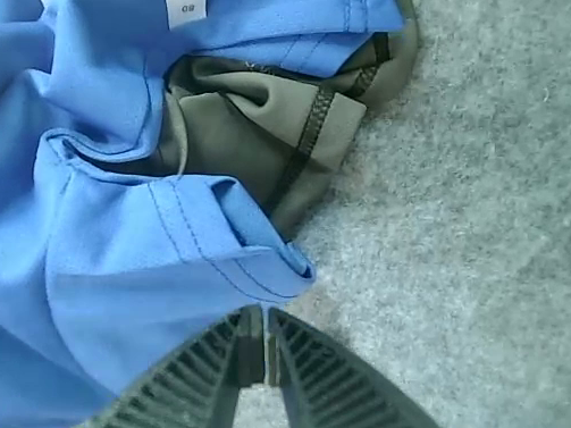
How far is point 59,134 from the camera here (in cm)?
16.0

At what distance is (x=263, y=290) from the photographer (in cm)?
17.2

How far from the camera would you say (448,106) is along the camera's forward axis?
0.665ft

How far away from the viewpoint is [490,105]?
20.1 centimetres

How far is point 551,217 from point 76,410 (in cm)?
20.2

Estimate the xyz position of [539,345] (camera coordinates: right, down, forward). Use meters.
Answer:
(0.106, 0.055, 0.211)

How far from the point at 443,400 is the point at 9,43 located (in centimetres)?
20.7

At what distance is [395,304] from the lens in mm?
216

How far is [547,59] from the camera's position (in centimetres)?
19.6

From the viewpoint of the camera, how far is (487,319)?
212 mm

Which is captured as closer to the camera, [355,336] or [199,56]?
[199,56]

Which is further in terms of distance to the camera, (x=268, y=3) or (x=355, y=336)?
(x=355, y=336)

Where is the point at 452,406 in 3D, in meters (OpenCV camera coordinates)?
(0.072, 0.083, 0.217)

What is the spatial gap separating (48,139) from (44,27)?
3.6 cm

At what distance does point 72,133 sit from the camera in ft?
0.53

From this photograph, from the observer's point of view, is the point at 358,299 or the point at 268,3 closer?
the point at 268,3

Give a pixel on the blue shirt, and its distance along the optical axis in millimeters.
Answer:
[67, 189], 153 millimeters

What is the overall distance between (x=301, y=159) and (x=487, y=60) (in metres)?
0.08

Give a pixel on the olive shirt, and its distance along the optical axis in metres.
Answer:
[260, 110], 0.179 metres
